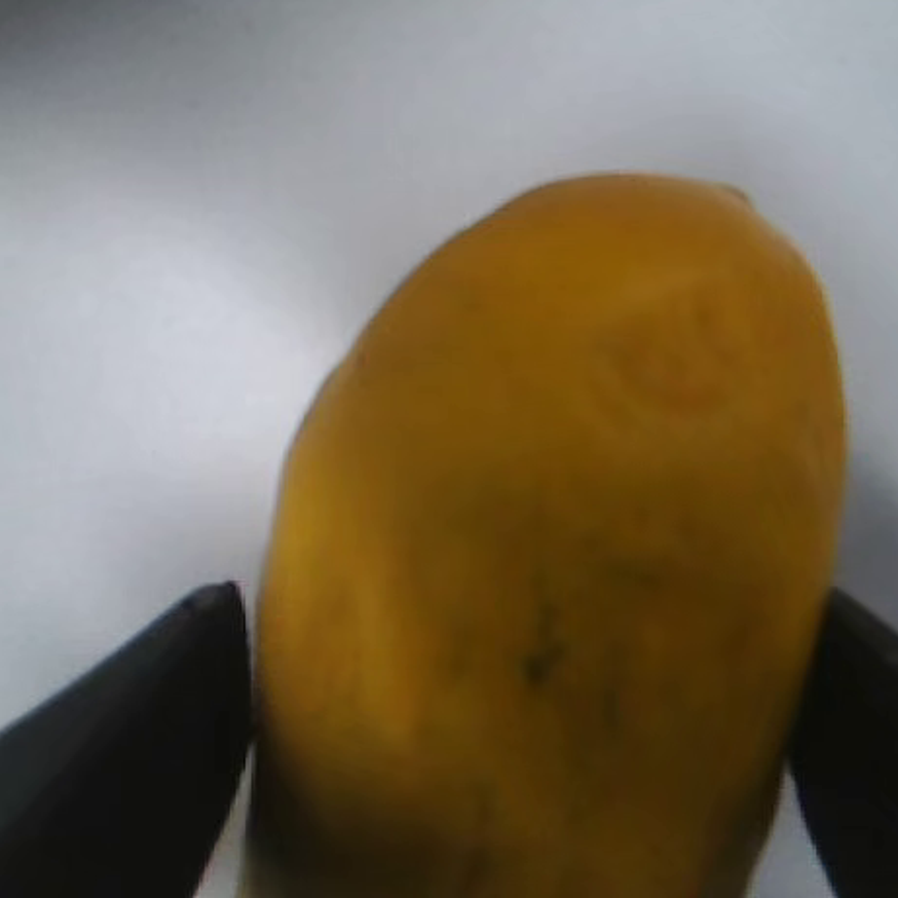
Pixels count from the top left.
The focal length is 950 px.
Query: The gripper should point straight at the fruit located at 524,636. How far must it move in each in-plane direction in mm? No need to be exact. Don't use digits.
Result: zero millimetres right, then twenty-five millimetres up
